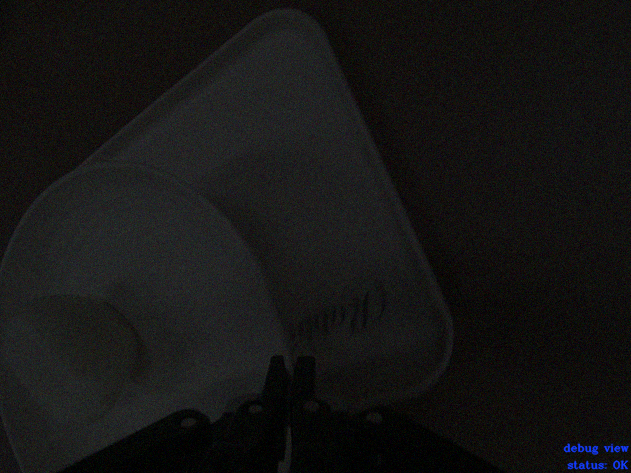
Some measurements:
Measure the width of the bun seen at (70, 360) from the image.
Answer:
about 6.6 centimeters
